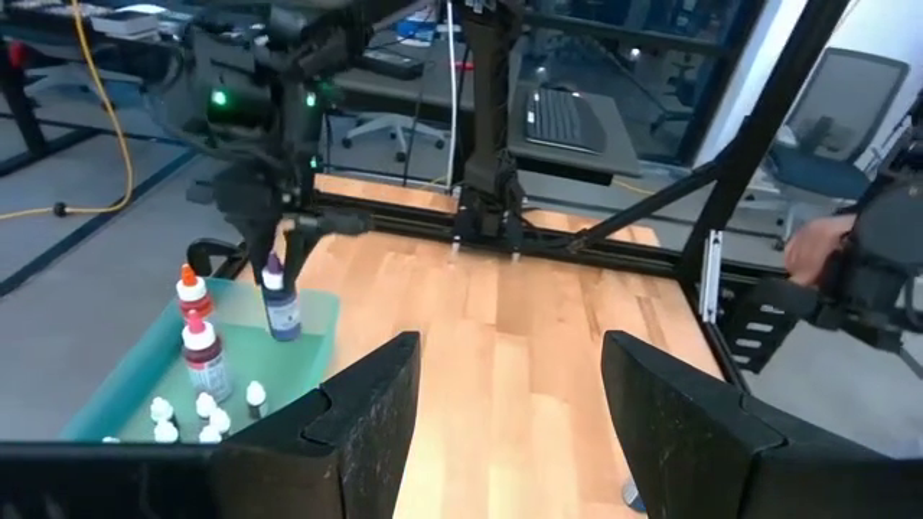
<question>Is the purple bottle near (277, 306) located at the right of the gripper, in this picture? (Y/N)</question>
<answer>N</answer>
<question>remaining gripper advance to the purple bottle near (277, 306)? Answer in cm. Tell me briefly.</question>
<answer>Still 36.0 cm.</answer>
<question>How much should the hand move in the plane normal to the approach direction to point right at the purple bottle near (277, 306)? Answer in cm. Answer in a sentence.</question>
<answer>The gripper should go 21.5 cm to the left and 15.9 cm down.</answer>
